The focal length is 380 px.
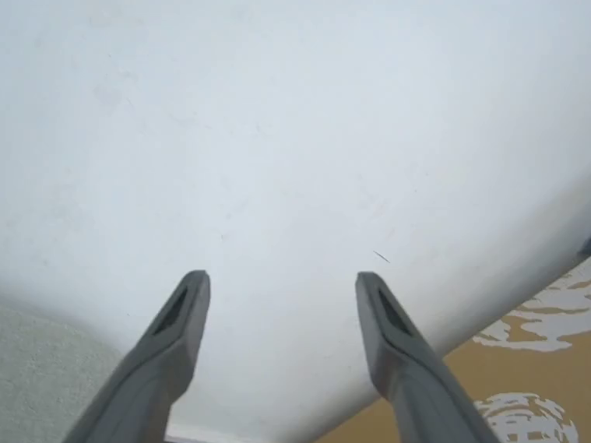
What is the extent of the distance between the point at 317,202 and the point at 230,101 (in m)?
0.161

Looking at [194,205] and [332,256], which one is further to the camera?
[332,256]

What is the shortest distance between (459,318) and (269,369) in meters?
0.351

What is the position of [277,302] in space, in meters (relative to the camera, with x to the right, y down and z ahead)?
(-0.027, 0.119, 0.560)

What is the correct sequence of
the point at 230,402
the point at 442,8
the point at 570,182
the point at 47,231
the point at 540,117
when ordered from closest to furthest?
the point at 442,8
the point at 47,231
the point at 540,117
the point at 570,182
the point at 230,402

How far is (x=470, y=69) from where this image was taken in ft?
1.332

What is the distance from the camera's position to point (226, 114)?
1.240 ft

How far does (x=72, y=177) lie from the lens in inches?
15.02

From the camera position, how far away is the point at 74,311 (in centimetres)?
48.7

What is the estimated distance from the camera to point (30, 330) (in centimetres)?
36.0

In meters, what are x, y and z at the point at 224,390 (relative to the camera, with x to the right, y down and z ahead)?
(-0.126, 0.299, 0.667)

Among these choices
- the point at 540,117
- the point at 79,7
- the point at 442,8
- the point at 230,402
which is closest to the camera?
the point at 79,7

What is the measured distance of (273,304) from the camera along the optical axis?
56.1 cm

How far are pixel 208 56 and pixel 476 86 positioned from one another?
0.925 ft

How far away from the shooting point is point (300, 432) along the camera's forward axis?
82.0cm

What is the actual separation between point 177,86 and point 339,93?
0.518 ft

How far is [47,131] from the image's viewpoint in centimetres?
34.8

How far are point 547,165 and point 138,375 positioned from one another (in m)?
0.576

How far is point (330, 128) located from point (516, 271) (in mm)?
446

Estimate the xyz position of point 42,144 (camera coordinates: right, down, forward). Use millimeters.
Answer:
(-240, -73, 355)

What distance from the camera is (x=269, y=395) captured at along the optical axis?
0.709 m

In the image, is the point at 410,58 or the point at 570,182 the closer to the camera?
the point at 410,58

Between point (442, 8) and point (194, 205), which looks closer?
point (442, 8)
